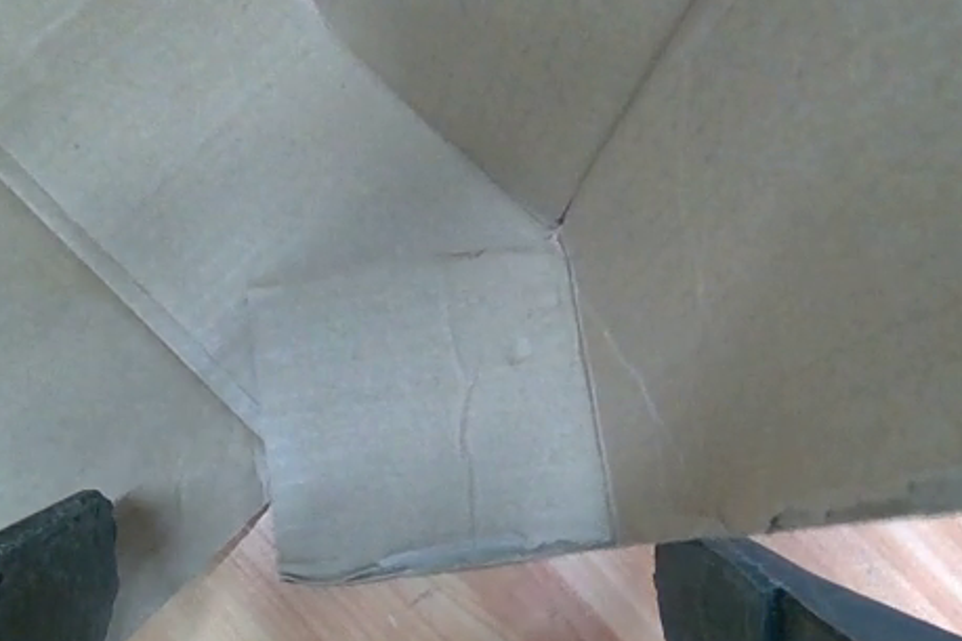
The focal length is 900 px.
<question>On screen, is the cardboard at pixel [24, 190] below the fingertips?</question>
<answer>No</answer>
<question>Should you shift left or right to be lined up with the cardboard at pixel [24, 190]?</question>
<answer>Left</answer>
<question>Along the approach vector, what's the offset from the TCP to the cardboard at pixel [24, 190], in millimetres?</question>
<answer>Roughly 56 mm</answer>
